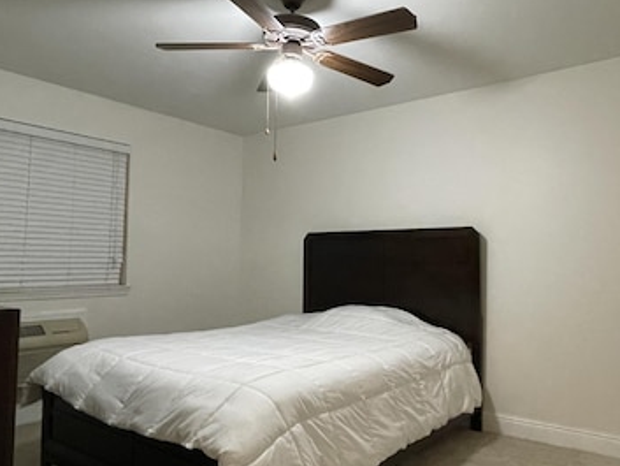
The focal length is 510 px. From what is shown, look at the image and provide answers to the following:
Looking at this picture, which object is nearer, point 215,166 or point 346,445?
point 346,445

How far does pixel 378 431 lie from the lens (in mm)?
2331

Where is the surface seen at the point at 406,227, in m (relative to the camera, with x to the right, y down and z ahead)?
(0.77, -0.04, 3.92)

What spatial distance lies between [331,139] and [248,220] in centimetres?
122

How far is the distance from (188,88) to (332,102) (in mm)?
1099

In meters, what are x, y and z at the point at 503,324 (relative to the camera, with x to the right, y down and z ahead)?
(1.33, 0.63, 3.37)

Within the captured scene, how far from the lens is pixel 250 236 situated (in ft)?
16.5

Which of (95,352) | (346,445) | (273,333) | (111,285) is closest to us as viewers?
(346,445)

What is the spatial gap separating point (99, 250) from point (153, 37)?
5.92ft

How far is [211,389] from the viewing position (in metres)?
1.96

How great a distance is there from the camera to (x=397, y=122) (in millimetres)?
4035

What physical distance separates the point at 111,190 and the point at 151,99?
790 millimetres

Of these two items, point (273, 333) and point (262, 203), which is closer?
point (273, 333)

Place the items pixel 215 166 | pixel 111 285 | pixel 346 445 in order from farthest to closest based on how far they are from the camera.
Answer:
1. pixel 215 166
2. pixel 111 285
3. pixel 346 445

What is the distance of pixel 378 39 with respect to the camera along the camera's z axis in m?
2.89

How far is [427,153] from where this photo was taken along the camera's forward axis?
3845mm

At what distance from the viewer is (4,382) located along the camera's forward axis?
0.91 meters

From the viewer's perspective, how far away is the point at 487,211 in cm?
350

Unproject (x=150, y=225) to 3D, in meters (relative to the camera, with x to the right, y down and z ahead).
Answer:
(-1.33, -0.05, 4.37)

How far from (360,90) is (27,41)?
7.01 feet

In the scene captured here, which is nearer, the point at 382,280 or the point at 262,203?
the point at 382,280

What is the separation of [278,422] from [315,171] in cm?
297

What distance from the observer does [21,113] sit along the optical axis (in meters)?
3.65
